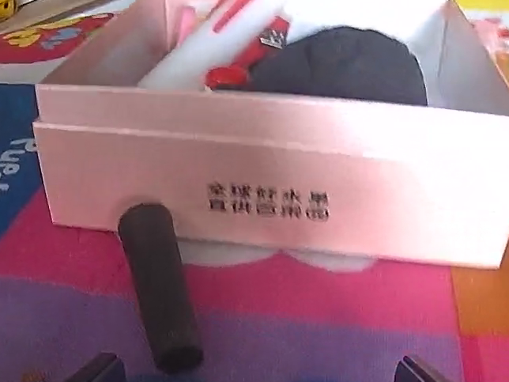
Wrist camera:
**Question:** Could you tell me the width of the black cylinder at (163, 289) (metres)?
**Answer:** Around 0.019 m, I'd say.

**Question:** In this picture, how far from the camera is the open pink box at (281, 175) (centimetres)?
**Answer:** Depth: 22.5 cm.

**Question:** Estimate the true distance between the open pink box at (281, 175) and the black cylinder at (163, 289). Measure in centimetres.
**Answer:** 6.3 cm or so.

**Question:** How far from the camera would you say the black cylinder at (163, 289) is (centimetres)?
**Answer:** I'd say 20.5 cm.

